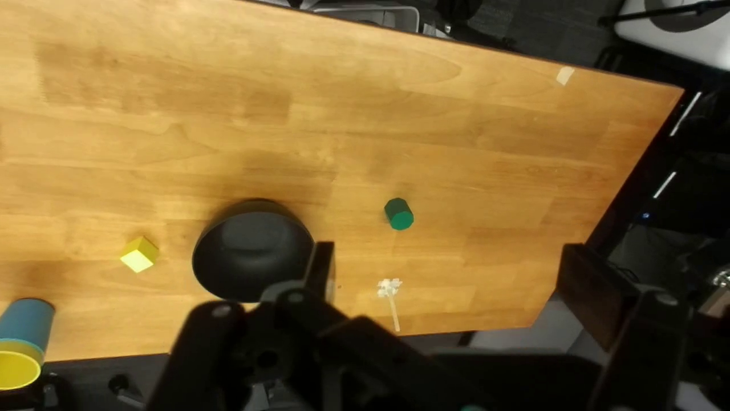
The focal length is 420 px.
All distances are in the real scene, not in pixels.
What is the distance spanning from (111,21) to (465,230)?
59.5cm

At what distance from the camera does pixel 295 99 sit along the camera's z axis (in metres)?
0.540

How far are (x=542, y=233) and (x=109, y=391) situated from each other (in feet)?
6.714

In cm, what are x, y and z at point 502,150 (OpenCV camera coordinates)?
(21.8, -9.0, 66.9)

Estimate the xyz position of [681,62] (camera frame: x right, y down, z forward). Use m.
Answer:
(0.999, -0.458, 1.324)

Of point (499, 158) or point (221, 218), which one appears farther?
point (499, 158)

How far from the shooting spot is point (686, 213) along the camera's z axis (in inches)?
56.14

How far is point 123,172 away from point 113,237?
109 millimetres

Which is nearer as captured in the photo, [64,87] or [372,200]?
[64,87]

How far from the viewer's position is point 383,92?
564mm

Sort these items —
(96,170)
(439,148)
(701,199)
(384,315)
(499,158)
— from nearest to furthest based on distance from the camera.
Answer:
(96,170) → (439,148) → (499,158) → (384,315) → (701,199)

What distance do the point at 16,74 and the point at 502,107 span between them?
605 mm

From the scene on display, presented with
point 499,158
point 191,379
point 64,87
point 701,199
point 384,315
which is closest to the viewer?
point 191,379

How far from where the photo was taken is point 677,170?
4.378 ft

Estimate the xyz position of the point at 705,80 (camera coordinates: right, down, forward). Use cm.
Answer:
(105.1, -39.3, 129.4)

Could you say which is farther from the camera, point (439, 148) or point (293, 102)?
point (439, 148)

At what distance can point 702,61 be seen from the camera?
3.724 feet

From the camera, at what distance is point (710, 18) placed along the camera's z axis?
1030mm

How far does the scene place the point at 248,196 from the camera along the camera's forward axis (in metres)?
0.604

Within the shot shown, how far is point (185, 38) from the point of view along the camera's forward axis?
0.471 m

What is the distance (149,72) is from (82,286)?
352mm

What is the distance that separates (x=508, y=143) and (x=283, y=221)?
14.78 inches

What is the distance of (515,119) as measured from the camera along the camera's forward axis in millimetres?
643
